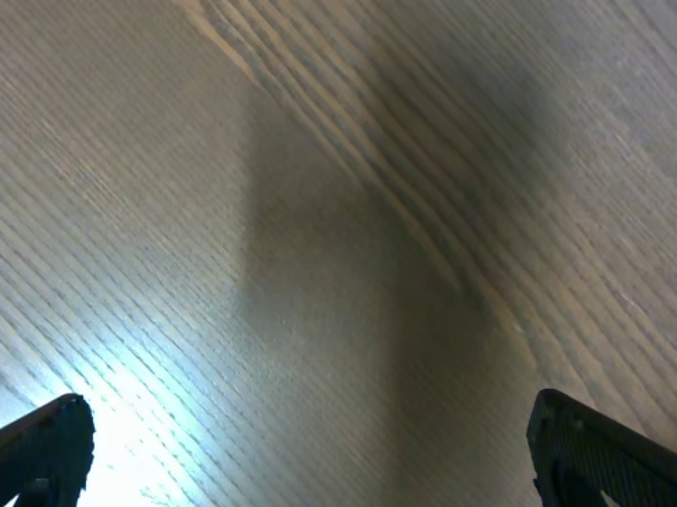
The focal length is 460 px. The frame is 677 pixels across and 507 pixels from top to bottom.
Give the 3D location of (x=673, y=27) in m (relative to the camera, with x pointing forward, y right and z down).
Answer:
(0.296, 0.204, -0.139)

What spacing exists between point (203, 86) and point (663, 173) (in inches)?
10.72

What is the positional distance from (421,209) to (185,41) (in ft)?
0.50

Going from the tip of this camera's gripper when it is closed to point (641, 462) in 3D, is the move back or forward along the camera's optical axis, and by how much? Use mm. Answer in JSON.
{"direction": "back", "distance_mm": 27}

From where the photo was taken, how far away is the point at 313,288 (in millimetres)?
238

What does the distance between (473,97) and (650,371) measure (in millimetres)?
189

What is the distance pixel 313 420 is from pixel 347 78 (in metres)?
0.18

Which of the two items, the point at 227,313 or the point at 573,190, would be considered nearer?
the point at 227,313

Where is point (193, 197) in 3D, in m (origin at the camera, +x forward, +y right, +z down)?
(0.227, -0.074, -0.028)

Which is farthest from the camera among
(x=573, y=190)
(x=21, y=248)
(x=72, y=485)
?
(x=573, y=190)

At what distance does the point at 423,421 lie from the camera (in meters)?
0.25

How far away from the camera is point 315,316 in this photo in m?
0.24

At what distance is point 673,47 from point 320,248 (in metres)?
0.25

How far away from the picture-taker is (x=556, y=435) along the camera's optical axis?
90mm

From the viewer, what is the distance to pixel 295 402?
233 mm

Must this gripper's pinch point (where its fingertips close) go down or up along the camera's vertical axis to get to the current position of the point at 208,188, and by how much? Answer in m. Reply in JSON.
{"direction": "up", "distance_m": 0.067}

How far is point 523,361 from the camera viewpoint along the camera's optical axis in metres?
0.26

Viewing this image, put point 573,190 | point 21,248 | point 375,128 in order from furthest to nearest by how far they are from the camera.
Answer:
1. point 573,190
2. point 375,128
3. point 21,248

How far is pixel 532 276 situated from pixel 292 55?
18.0 cm

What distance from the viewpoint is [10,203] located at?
0.682ft

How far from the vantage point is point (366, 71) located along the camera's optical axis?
0.25m

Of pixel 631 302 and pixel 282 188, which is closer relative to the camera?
pixel 282 188

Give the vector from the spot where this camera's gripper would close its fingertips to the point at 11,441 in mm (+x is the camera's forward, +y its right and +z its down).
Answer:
(-25, -44, -3)

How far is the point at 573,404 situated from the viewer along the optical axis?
86 mm

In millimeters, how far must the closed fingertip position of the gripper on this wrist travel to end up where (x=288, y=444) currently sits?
151

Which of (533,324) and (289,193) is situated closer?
(289,193)

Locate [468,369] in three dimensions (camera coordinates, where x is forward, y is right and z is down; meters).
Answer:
(0.254, 0.070, 0.063)
